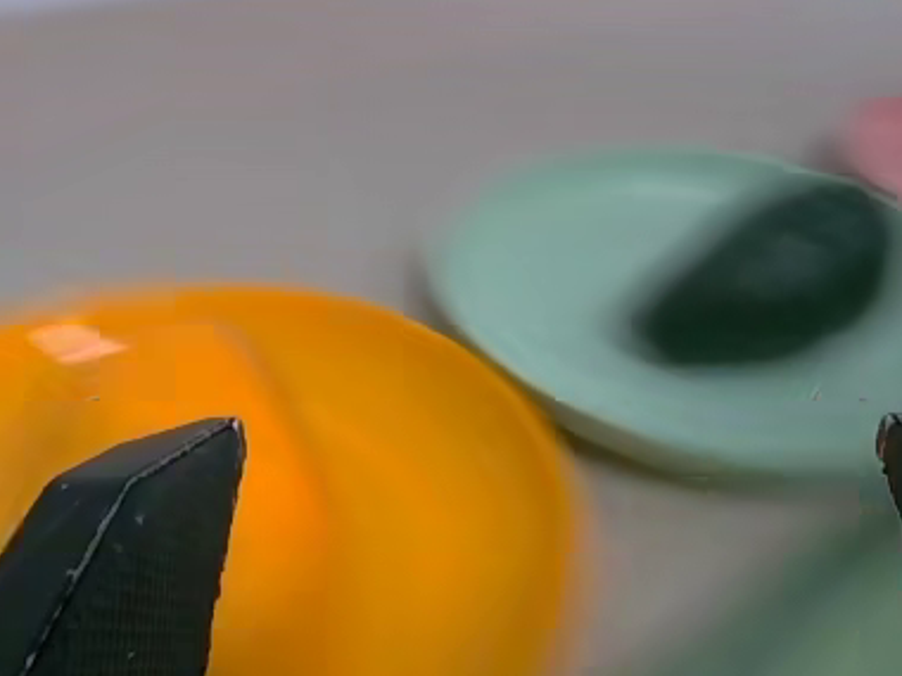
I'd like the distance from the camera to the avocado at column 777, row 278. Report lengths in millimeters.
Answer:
Depth: 280 mm.
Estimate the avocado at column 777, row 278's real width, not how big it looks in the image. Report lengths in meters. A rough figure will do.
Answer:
Around 0.05 m across.
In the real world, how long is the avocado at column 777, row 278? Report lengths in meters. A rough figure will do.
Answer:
Somewhere around 0.08 m.
